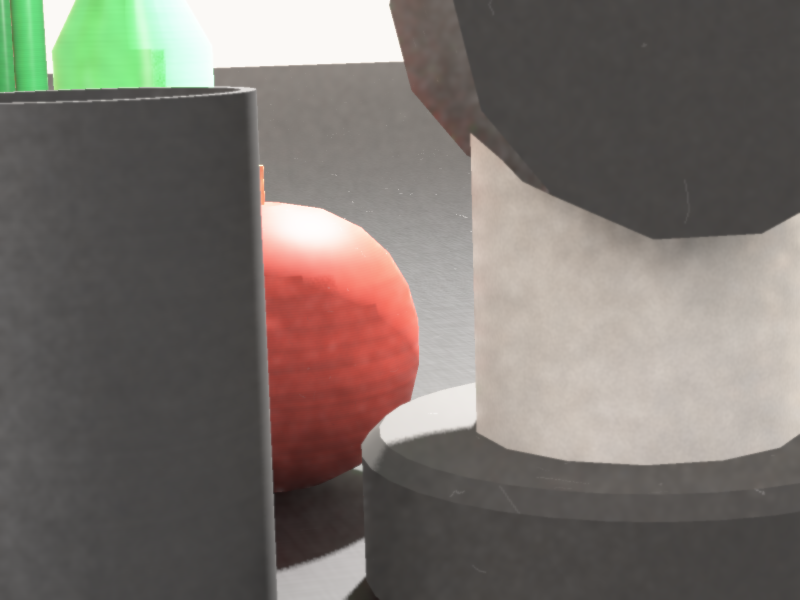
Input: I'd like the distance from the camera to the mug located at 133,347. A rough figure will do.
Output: The mug located at 133,347 is at a depth of 12 inches.
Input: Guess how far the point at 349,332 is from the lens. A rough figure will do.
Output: From the lens, the point at 349,332 is about 16 inches away.
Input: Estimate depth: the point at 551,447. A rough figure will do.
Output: The distance between the lens and the point at 551,447 is 13 inches.
